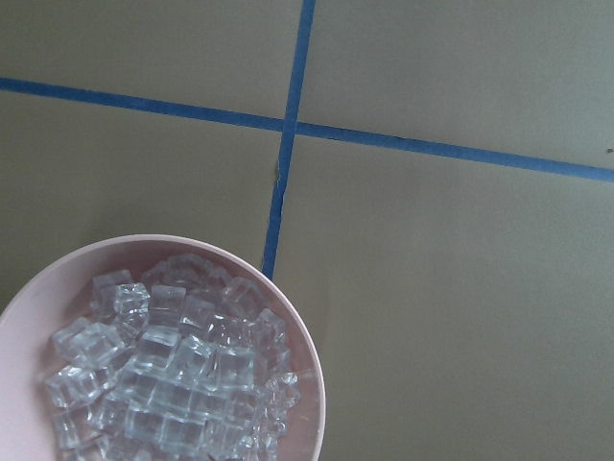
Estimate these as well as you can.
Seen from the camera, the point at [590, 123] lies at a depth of 0.36 meters.
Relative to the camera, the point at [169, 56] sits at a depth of 0.36 meters.
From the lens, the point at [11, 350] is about 0.27 meters away.
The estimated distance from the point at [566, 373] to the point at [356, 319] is 0.18 meters.
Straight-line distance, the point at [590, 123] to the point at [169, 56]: 0.35 meters.
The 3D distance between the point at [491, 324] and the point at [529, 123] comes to 0.17 meters.
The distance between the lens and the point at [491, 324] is 0.36 meters.
